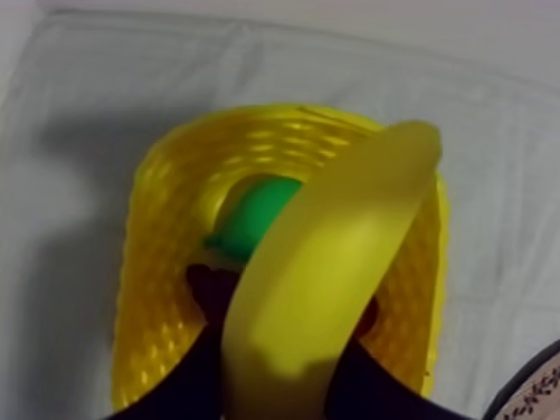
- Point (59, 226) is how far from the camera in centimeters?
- approximately 36.6 centimeters
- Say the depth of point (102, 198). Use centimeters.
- approximately 37.0 centimeters
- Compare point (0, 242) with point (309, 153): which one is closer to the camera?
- point (309, 153)
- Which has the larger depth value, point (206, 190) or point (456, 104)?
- point (456, 104)
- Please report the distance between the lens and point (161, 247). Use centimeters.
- approximately 27.6 centimeters
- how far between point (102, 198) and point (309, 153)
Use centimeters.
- approximately 19.3 centimeters
